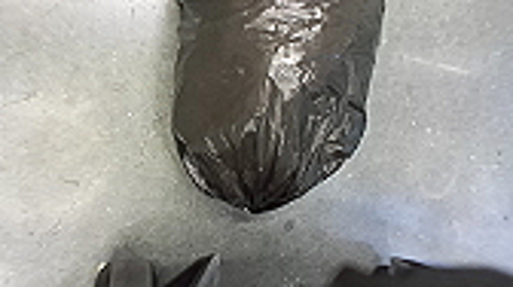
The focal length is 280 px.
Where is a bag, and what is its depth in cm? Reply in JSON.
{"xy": [276, 108], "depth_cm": 27.6}
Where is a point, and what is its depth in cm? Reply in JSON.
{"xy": [254, 199], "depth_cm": 36.0}
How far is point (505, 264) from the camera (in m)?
0.972
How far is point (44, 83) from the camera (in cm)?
37.5
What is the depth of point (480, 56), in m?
0.791
